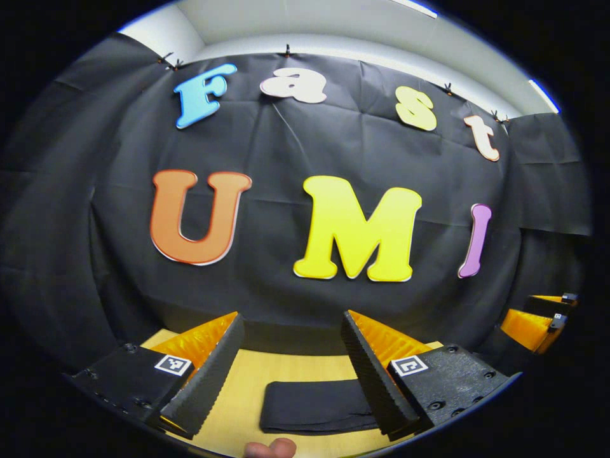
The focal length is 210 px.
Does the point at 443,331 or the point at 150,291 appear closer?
the point at 150,291

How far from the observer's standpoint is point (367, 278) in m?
0.52

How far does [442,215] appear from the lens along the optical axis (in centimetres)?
55.2

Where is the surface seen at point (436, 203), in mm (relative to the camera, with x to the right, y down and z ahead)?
(420, -93, 551)

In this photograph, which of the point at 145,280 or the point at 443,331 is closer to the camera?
the point at 145,280

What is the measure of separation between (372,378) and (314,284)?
0.45m

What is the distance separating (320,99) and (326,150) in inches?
8.79

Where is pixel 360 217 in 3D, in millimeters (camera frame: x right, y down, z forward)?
(147, -36, 522)

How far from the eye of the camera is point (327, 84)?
0.53 meters

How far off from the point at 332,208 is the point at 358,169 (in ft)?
0.49

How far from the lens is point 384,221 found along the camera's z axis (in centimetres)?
52.7

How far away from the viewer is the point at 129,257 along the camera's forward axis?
0.45 meters

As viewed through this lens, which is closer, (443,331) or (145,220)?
(145,220)

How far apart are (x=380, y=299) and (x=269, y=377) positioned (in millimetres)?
416

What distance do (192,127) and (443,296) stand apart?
105.7 centimetres

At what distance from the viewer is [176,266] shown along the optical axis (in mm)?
477

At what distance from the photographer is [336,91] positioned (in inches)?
21.00

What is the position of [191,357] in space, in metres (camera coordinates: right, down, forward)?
(-0.053, 0.068, 0.066)

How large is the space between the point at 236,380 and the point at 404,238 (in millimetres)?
662

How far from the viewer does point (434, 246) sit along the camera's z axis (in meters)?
0.54

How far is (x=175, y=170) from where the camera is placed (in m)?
0.50
